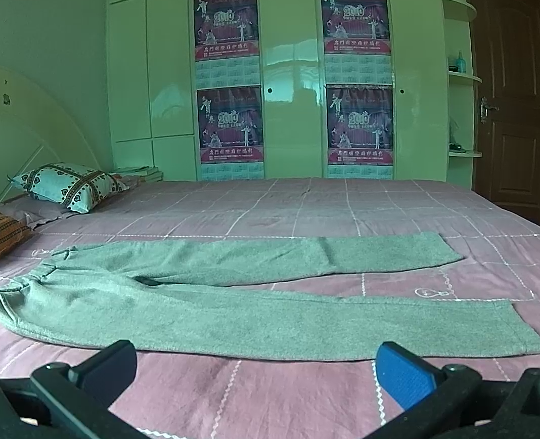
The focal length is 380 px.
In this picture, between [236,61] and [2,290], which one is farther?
[236,61]

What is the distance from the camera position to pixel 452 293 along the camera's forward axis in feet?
1.762

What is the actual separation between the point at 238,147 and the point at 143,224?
1.283 meters

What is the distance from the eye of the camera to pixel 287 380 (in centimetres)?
36.2

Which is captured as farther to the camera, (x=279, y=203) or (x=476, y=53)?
(x=476, y=53)

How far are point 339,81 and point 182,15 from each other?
1.017 metres

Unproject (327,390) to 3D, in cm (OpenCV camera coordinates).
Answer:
(5.8, 16.7, 34.2)

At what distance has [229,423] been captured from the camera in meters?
0.303

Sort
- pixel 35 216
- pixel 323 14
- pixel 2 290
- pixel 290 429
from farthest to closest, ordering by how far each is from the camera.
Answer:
pixel 323 14 > pixel 35 216 > pixel 2 290 > pixel 290 429

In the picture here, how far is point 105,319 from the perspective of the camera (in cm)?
49.9

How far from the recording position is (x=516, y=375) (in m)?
0.328

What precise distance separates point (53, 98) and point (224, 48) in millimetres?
997

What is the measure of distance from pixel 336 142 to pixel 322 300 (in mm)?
1699

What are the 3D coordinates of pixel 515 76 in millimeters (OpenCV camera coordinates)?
(1819, -1112, 2236)

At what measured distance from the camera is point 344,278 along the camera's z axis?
62.4 cm

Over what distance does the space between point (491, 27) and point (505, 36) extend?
0.447 ft

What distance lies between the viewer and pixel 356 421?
11.63 inches

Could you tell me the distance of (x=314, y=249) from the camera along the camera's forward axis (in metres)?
0.761

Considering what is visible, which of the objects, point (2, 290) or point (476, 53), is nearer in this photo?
point (2, 290)

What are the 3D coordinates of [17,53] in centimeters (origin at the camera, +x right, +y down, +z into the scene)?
(-113.9, -79.9, 133.1)

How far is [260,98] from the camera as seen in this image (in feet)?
6.901

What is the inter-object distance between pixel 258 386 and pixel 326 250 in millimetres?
430

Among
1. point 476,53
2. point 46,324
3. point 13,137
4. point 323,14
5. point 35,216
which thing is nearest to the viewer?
point 46,324
